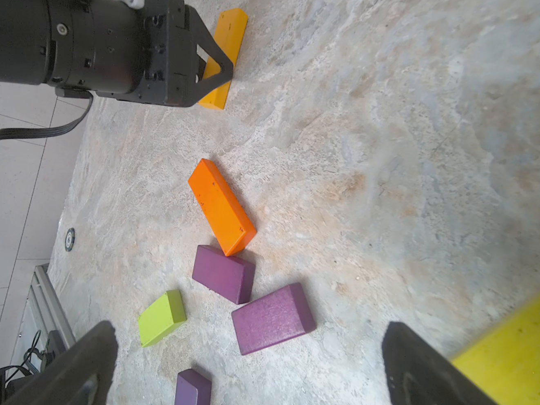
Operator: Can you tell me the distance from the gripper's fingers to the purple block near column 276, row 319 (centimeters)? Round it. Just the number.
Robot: 10
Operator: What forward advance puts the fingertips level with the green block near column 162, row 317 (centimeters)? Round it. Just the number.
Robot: 12
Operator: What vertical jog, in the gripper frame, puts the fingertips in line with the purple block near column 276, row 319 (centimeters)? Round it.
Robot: 8 down
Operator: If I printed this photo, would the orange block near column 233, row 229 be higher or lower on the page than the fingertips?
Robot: higher
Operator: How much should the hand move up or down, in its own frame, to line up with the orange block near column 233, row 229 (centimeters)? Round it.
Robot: 5 down
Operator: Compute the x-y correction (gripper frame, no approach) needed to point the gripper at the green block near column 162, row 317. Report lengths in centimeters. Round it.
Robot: 9 left, 15 down
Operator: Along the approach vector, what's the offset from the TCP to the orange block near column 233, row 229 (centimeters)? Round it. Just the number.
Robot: 12
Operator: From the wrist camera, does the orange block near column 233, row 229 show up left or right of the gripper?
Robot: left
